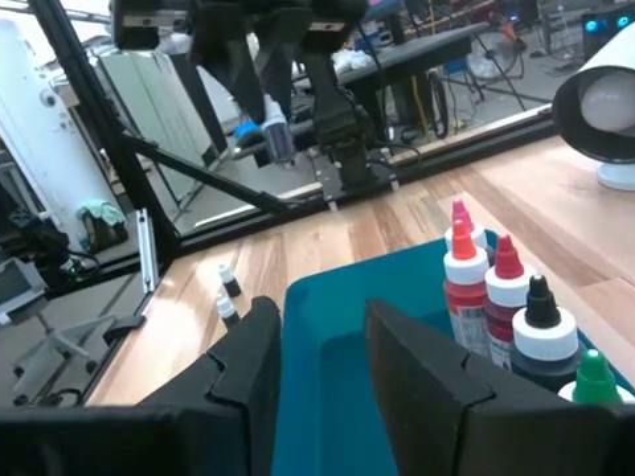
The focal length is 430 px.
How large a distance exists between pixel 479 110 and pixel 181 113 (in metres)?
3.302

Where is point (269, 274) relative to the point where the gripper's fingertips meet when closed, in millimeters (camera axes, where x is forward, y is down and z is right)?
(485, 32, -70)

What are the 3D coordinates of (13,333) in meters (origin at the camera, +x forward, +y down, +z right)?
(2.952, 0.706, -2.232)

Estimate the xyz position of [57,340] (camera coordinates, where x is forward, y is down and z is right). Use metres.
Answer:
(2.294, 0.580, -1.469)

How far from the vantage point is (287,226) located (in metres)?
0.739

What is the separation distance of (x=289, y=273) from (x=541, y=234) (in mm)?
299

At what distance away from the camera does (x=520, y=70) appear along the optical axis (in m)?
4.024

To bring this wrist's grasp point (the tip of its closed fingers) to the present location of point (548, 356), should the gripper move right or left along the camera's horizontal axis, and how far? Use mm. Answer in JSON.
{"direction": "right", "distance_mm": 109}

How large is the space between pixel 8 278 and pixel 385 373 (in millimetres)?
2479

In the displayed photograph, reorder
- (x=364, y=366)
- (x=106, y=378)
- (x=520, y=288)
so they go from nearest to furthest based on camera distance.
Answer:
(x=520, y=288) → (x=364, y=366) → (x=106, y=378)

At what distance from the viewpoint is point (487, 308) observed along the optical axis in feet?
0.886

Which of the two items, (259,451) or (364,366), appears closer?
(259,451)

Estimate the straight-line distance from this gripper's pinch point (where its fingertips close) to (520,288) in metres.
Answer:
0.179

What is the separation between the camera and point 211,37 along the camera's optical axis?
0.931ft

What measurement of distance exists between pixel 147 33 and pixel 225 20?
5.7 cm

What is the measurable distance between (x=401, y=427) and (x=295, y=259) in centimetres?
53.1

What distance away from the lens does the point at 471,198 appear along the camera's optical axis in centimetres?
59.9

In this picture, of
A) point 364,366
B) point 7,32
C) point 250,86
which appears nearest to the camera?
point 250,86

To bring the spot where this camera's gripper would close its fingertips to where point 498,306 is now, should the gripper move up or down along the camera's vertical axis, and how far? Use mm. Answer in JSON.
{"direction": "down", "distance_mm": 21}

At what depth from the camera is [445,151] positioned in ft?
2.497

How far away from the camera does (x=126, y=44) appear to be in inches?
11.14

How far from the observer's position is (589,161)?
585 millimetres

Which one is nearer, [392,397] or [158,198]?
[392,397]

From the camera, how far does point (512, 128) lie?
2.455 ft

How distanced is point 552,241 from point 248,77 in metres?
0.347

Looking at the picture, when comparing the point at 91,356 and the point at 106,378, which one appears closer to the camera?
the point at 106,378

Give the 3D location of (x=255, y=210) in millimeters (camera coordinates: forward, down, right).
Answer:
(786, -50, -115)
